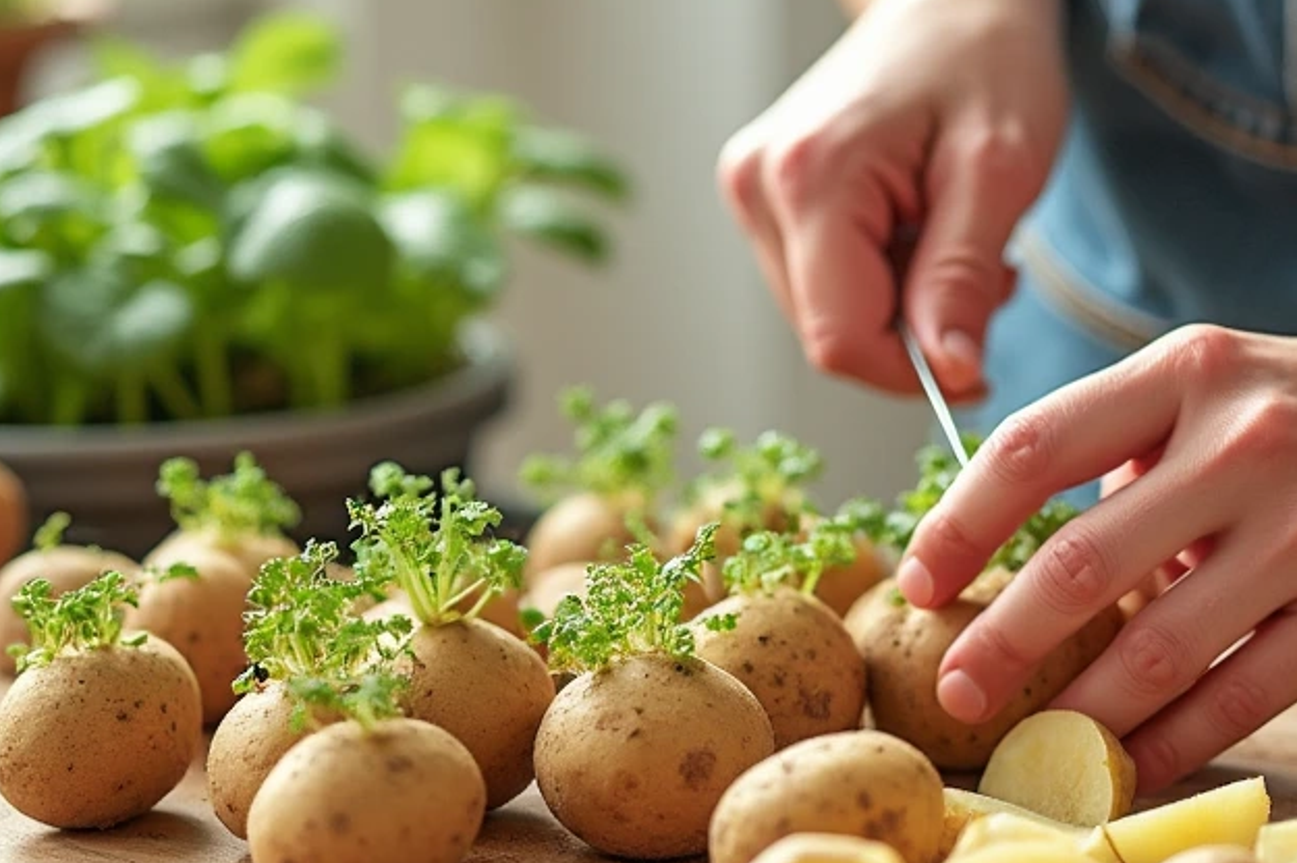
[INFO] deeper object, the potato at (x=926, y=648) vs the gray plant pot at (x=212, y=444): the gray plant pot
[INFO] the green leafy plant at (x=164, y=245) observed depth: 1.58 m
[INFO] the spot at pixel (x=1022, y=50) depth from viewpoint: 1.36 m
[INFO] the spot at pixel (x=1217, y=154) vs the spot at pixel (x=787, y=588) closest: the spot at pixel (x=787, y=588)
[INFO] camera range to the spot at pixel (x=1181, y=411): 1.16 m
